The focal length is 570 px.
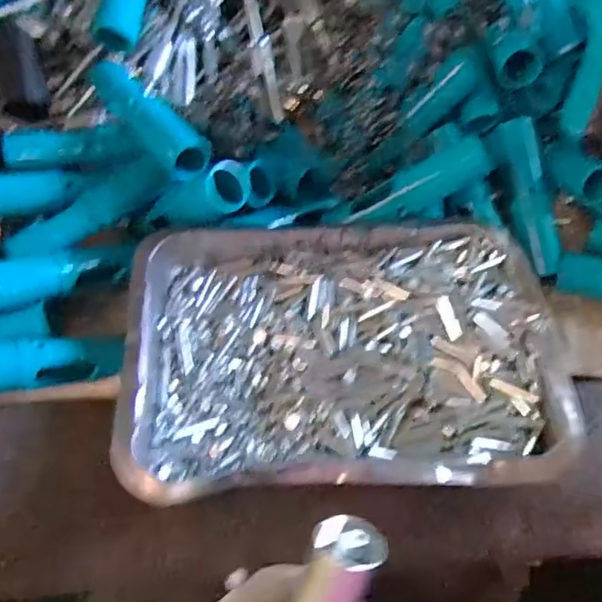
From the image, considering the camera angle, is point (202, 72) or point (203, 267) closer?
point (203, 267)

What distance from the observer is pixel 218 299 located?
374 mm

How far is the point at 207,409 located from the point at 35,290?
5.58 inches

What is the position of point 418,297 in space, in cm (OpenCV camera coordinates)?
(7.5, -0.2, 36.7)

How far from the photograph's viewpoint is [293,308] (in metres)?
0.375

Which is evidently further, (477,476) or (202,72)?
(202,72)

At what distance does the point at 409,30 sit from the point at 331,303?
0.804 feet

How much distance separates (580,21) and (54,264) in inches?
16.25

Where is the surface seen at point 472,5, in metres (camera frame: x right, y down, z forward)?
(0.132, -0.228, 0.442)

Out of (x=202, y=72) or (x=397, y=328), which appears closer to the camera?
(x=397, y=328)

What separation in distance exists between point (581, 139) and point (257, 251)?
0.266 m

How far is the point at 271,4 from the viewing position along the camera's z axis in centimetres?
50.4

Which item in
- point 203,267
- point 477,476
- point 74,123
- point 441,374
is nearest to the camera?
point 477,476

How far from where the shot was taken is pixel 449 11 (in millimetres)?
451

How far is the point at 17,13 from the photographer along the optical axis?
1.415 ft

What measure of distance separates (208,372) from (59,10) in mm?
310

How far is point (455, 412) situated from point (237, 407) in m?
0.128

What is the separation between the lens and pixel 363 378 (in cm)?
34.5

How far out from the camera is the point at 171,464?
308mm

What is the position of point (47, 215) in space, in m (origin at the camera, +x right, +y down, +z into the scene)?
(-0.175, -0.059, 0.396)

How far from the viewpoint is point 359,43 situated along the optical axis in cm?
47.5

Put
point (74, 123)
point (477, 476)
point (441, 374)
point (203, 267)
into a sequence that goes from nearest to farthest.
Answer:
point (477, 476)
point (441, 374)
point (203, 267)
point (74, 123)

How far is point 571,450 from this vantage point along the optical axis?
30.4 cm
